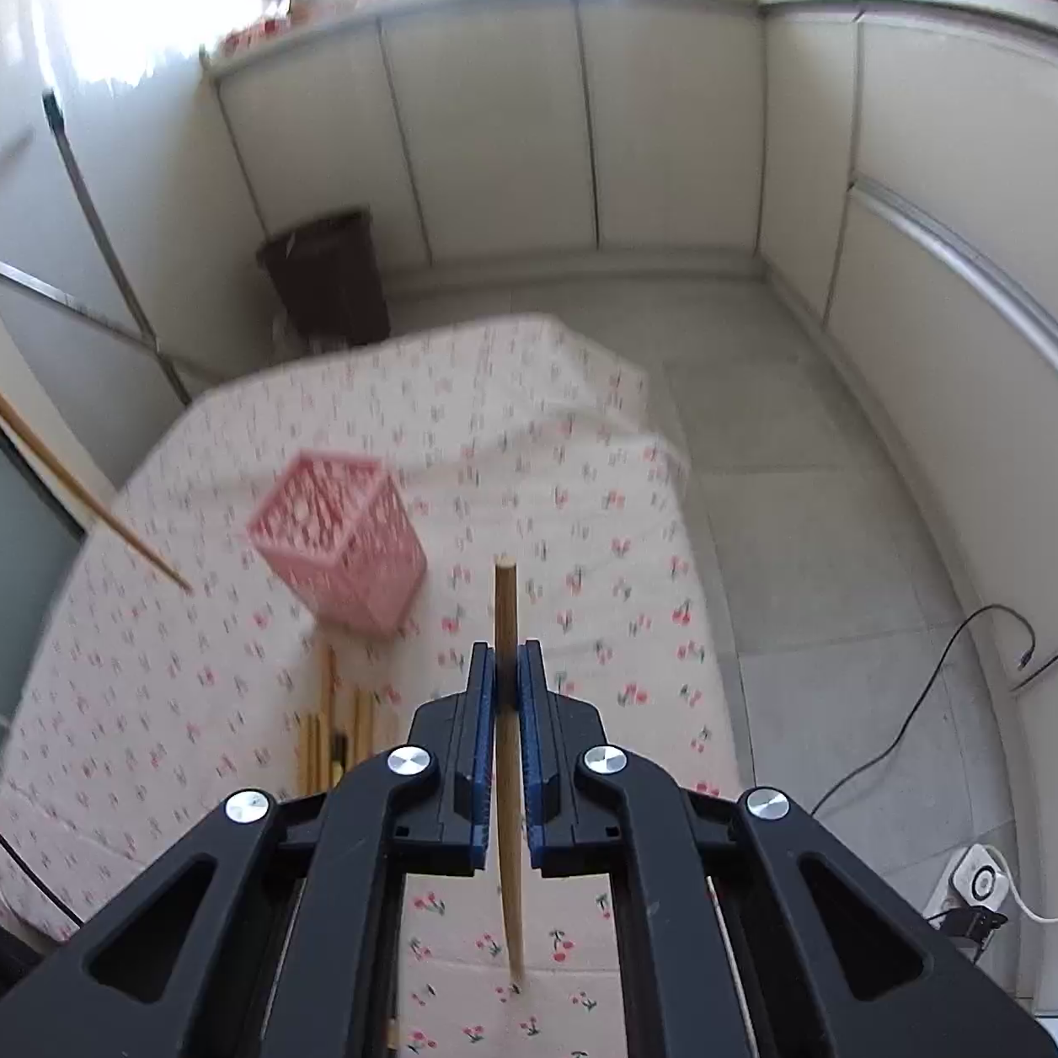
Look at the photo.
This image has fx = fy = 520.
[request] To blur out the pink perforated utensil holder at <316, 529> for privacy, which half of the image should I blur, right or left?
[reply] left
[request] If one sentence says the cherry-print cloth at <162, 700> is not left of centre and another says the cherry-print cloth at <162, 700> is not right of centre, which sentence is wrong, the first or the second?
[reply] the first
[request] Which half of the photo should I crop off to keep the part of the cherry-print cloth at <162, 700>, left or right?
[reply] right
